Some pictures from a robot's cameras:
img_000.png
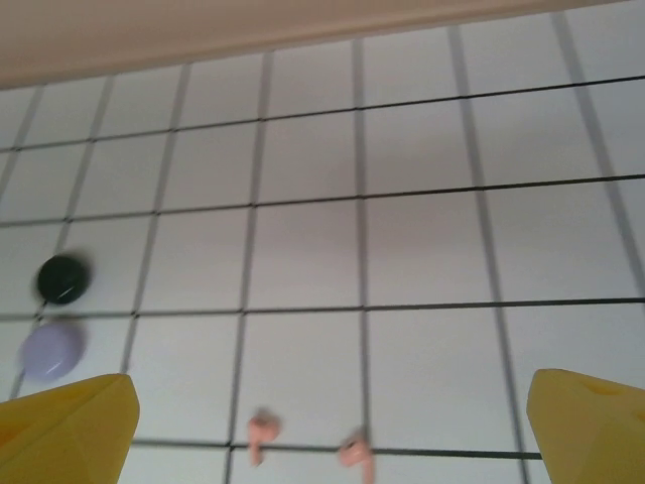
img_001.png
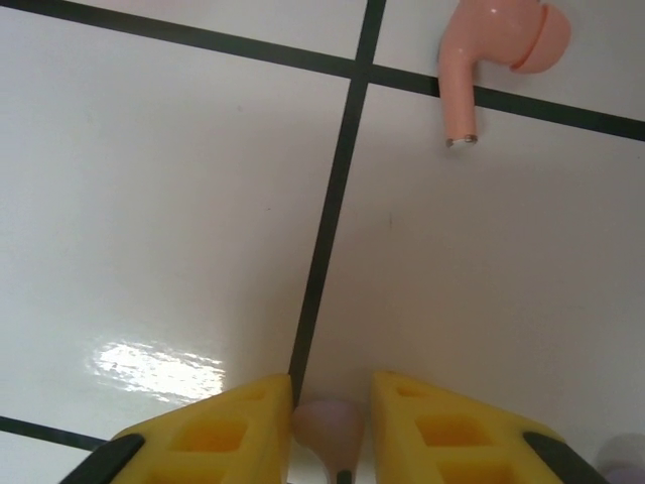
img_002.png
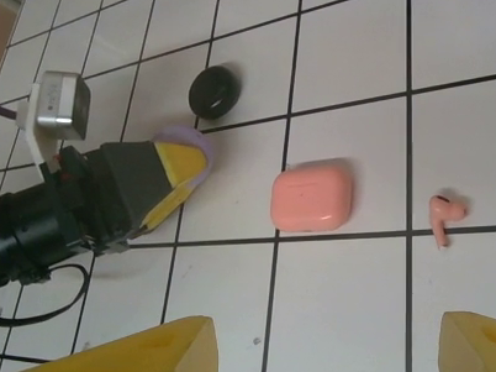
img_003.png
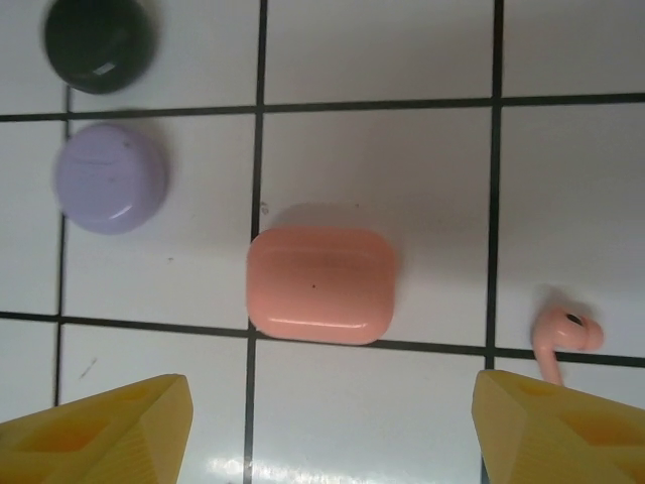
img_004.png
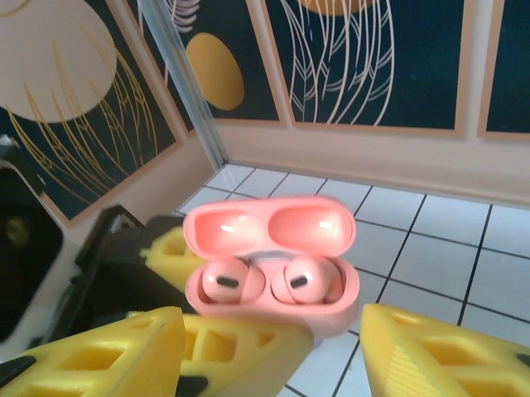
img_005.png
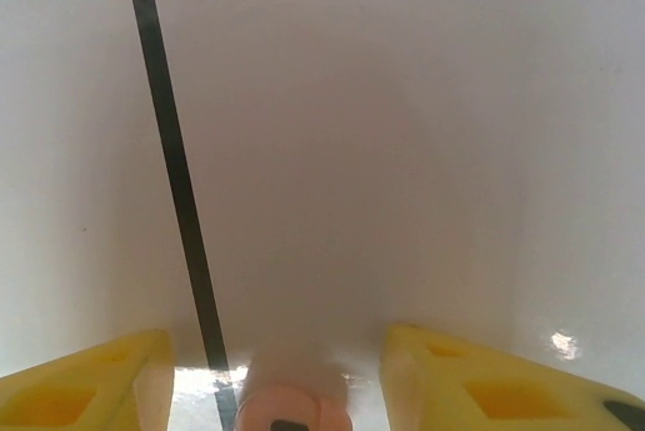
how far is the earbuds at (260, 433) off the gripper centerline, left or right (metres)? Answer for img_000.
Looks like 0.046 m left.
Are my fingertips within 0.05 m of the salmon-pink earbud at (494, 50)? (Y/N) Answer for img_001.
N
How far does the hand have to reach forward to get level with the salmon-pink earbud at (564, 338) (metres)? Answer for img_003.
About 0.045 m along the axis.
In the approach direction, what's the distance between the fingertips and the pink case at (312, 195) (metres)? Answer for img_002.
About 0.215 m along the axis.
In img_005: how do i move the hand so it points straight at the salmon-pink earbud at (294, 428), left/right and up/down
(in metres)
Roughly 0.003 m right and 0.007 m down.
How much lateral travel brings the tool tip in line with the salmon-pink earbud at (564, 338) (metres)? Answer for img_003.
About 0.085 m right.
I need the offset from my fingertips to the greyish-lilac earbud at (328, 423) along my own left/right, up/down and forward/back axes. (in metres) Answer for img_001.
The fingertips need to go 0.001 m left, 0.003 m down and 0.007 m back.
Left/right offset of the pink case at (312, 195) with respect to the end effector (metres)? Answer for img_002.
It comes to 0.006 m left.
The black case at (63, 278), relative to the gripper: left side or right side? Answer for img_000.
Confirmed: left.
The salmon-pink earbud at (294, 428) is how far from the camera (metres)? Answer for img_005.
It's about 0.087 m away.
